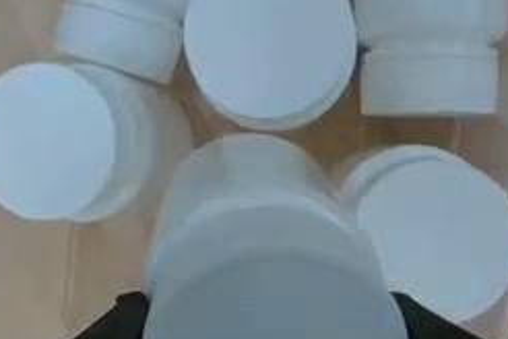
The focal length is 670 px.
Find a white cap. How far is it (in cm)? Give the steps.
Pixel: (269, 21)
Edge pixels: (184, 38), (354, 38)
Apparent size = 354 - 184 = 170 px
Real size ≈ 3.5 cm
Depth = focal length · real size / apparent size = 670 · 3.5 / 170 = 13.8 cm
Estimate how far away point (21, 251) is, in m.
0.233
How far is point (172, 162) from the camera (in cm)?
18.9
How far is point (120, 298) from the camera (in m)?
0.103
